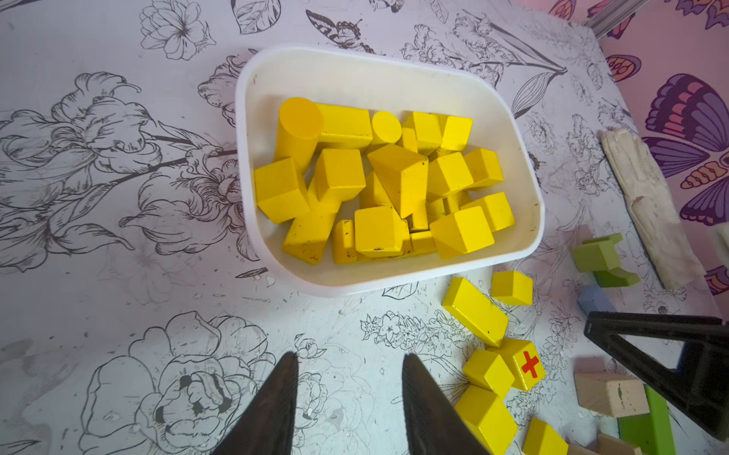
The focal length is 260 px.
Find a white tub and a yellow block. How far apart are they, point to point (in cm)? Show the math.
White tub: pixel (345, 78), depth ≈ 20.6 cm
Yellow block: pixel (467, 304), depth ≈ 23.1 cm
Gap in the image plane ≈ 20.9 cm
Depth gap = 23.1 - 20.6 = 2.5 cm
Distance = sqrt(gap in the image plane^2 + depth gap^2) = sqrt(20.9^2 + 2.5^2) = 21.0 cm
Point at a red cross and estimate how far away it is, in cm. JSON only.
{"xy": [532, 361], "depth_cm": 22.2}
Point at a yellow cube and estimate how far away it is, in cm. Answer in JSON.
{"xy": [282, 200], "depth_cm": 17.2}
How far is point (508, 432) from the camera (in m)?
0.196
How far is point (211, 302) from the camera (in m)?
0.177
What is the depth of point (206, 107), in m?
0.210
